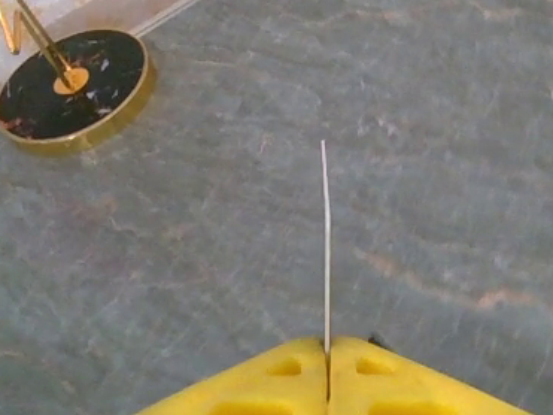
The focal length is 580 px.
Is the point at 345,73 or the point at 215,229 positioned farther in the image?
the point at 345,73

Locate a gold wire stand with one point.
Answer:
(75, 87)

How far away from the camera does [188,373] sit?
16.04 inches

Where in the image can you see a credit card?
(327,227)

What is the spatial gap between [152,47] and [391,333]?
1.292ft

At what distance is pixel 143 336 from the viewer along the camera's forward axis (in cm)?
43.0

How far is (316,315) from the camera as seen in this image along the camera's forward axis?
0.41 m

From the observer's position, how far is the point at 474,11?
0.53 metres

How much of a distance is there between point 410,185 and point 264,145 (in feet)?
0.43

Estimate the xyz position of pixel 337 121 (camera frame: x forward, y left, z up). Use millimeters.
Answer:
(496, -53, 74)

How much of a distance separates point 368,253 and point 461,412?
14.00 inches

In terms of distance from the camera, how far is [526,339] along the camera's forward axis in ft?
1.19

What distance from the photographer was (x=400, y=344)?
38.1 centimetres

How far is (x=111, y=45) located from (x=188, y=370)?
1.137ft

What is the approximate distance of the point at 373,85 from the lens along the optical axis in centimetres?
50.9

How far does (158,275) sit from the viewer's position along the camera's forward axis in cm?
45.5

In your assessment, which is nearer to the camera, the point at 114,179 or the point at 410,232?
the point at 410,232

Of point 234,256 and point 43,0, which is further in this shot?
point 43,0

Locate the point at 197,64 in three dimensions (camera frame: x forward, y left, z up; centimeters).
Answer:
(57.9, 7.8, 14.2)
